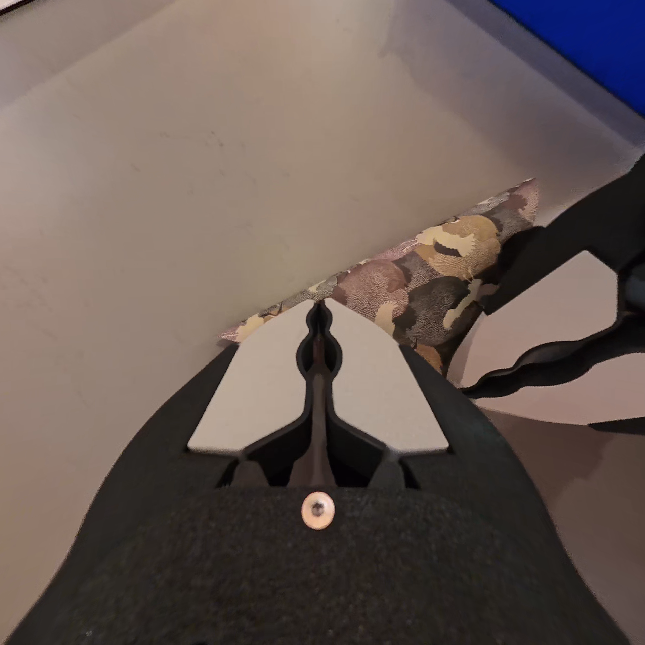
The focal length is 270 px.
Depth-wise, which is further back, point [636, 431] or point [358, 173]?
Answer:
Point [358, 173].
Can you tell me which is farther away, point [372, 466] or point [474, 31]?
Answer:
Point [474, 31].
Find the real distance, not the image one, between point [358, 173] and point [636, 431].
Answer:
Approx. 19.3 centimetres.
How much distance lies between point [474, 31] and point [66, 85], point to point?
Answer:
Approx. 31.2 centimetres.
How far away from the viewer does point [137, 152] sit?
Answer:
Approx. 17.8 centimetres.
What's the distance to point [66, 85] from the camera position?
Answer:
Approx. 18.4 centimetres.
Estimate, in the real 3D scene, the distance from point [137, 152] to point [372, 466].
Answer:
Approx. 22.8 centimetres.
